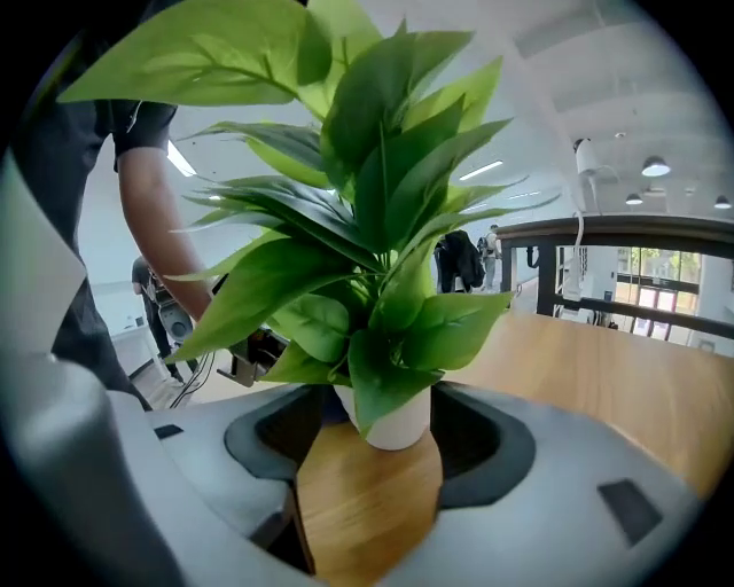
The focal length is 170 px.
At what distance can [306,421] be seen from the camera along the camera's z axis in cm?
7.7

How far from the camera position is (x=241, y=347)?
0.19 meters

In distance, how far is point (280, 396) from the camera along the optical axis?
0.230 ft

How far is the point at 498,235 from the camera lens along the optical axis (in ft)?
1.73

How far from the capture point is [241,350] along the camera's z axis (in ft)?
0.61

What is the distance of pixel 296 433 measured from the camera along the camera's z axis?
68 millimetres

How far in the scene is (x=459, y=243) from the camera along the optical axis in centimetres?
168.3

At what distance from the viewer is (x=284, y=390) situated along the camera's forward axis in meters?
0.08
